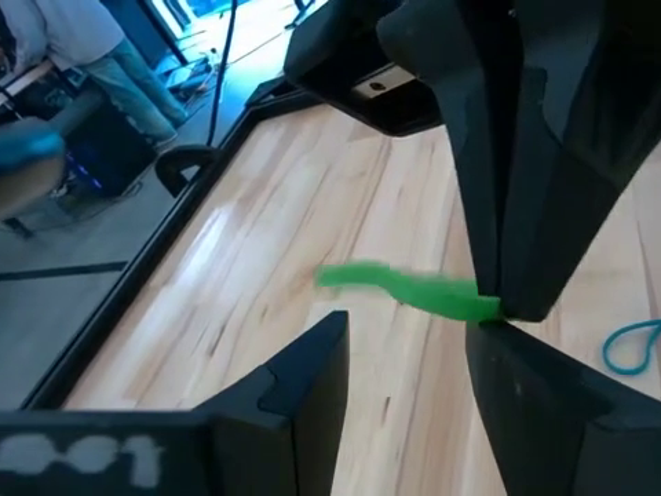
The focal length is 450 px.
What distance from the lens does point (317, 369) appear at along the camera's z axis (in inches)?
2.88

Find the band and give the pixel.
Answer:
(389, 287)

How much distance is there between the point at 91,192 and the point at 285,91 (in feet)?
10.622

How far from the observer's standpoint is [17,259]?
3312mm

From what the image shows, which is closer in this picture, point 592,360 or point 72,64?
point 592,360

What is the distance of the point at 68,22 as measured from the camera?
2.715 m

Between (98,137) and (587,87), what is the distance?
353.2cm

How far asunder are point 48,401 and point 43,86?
11.458 feet

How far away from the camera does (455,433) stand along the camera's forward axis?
22.5 centimetres

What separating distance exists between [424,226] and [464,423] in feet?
0.525

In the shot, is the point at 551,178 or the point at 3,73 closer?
the point at 551,178

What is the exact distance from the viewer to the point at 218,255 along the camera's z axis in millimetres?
457

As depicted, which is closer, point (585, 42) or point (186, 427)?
point (186, 427)

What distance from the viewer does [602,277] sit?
0.798 ft

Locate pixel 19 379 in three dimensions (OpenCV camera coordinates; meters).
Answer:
(-1.437, 0.613, 2.186)

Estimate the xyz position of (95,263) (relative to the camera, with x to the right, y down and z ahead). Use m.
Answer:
(-1.340, 0.092, 2.679)

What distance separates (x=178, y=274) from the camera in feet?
1.533

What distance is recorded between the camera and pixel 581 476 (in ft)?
0.188
